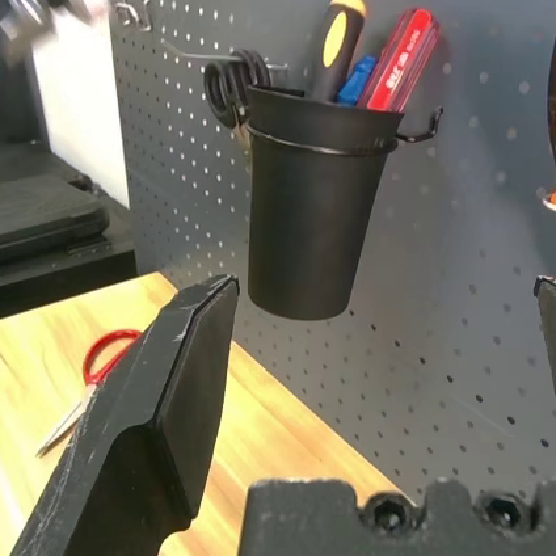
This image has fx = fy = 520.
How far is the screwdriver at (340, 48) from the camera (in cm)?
28.9
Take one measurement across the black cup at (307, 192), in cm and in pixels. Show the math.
True span ≈ 11.5 cm
Edge pixels: (284, 317), (325, 103)
Apparent span = √((325 - 284)² + (317 - 103)²) = 218 px
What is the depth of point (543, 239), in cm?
27.2
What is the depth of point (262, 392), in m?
0.506
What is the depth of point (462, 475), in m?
0.360
